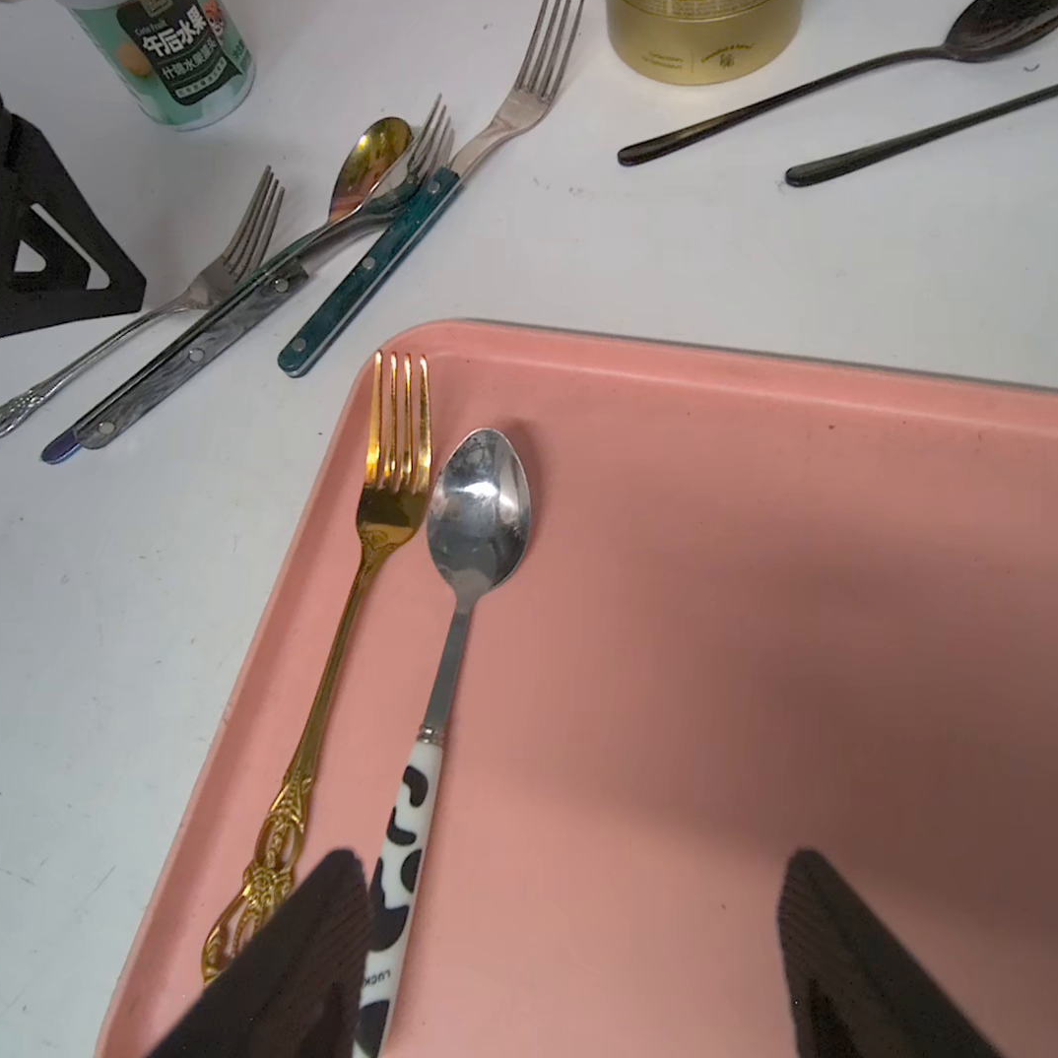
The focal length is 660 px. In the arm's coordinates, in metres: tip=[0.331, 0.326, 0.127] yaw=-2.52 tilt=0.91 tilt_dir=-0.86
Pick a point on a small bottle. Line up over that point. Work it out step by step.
Small bottle: pixel (179, 36)
Going straight down, the gripper lands at: (617, 863)
Offset right in the image ≈ -0.201 m
Offset up in the image ≈ 0.333 m
Image right, in the arm's axes = (cos(yaw), sin(yaw)) = (cos(-2.52), sin(-2.52)) = (-0.813, -0.582)
Image up, in the arm's axes = (-sin(yaw), cos(yaw)) = (0.582, -0.813)
Move = offset right * image right + offset up * image up = -0.201 * (-0.813, -0.582) + 0.333 * (0.582, -0.813) = (0.357, -0.154) m
Target = tip + move = (0.331, 0.326) + (0.357, -0.154) = (0.688, 0.172) m
Length of the move = sqrt(0.357^2 + (-0.154)^2) = 0.389 m
Lined up before the move (within 0.02 m)? 0.389 >= 0.02, so no
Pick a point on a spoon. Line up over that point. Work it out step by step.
Spoon: pixel (477, 515)
Going straight down, the gripper lands at: (617, 863)
Offset right in the image ≈ -0.045 m
Offset up in the image ≈ 0.101 m
Image right, in the arm's axes = (cos(yaw), sin(yaw)) = (cos(-2.52), sin(-2.52)) = (-0.813, -0.582)
Image up, in the arm's axes = (-sin(yaw), cos(yaw)) = (0.582, -0.813)
Move = offset right * image right + offset up * image up = -0.045 * (-0.813, -0.582) + 0.101 * (0.582, -0.813) = (0.095, -0.056) m
Target = tip + move = (0.331, 0.326) + (0.095, -0.056) = (0.426, 0.270) m
Length of the move = sqrt(0.095^2 + (-0.056)^2) = 0.110 m
Lined up before the move (within 0.02 m)? 0.110 >= 0.02, so no
